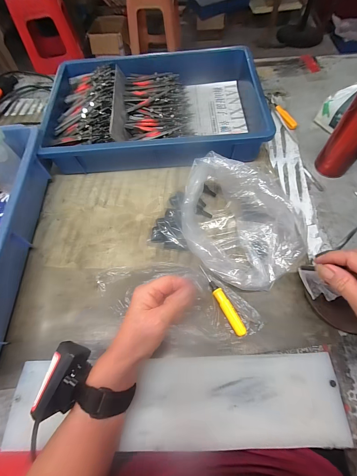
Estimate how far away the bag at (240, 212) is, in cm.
34.2
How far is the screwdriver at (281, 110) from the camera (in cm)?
50.9
